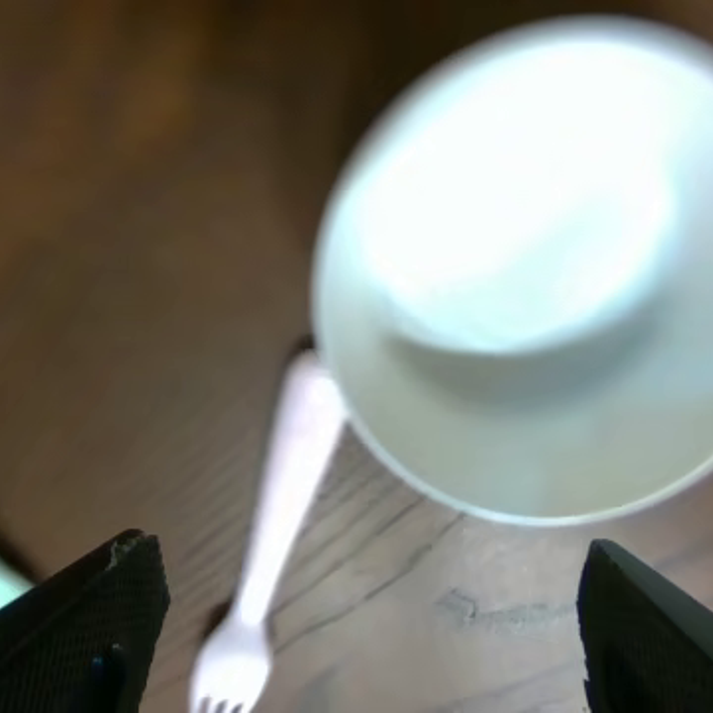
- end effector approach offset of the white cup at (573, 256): 12 cm.
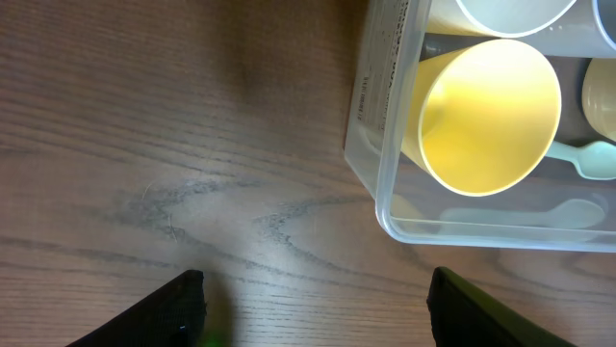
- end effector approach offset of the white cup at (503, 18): 9 cm.
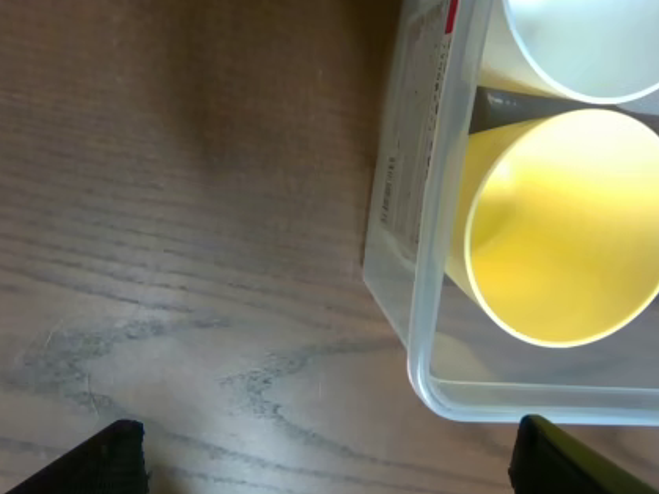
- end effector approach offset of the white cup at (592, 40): 10 cm.
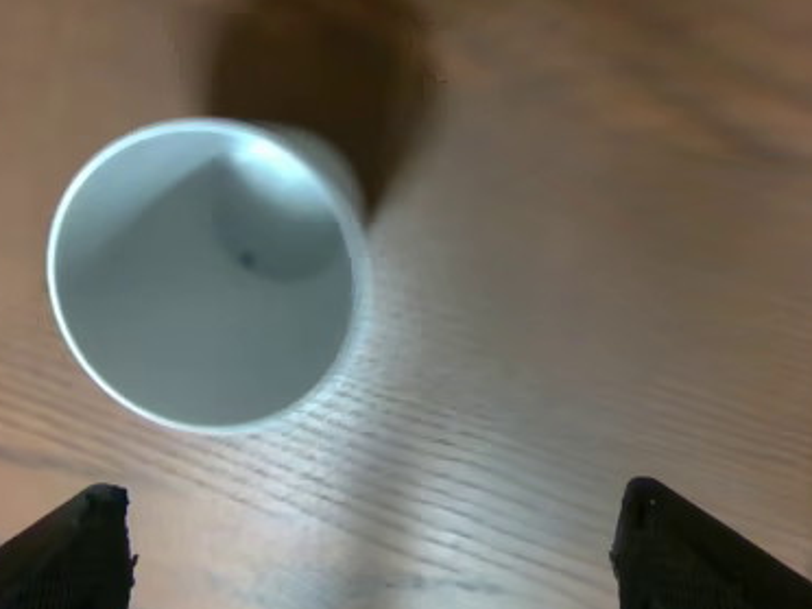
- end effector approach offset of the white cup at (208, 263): 15 cm.
